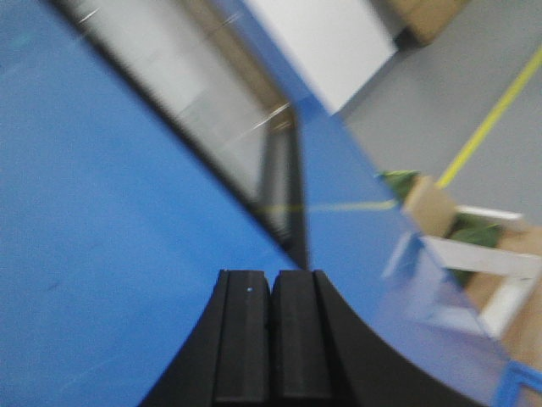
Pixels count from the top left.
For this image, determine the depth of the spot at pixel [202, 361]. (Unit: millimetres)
~77mm
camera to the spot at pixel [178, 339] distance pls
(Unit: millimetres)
~229mm
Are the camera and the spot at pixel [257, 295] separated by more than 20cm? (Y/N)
N
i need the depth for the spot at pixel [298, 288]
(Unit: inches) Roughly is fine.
~4in
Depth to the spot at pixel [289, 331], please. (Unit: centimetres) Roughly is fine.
~9cm
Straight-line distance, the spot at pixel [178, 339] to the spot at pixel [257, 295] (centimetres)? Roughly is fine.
~15cm
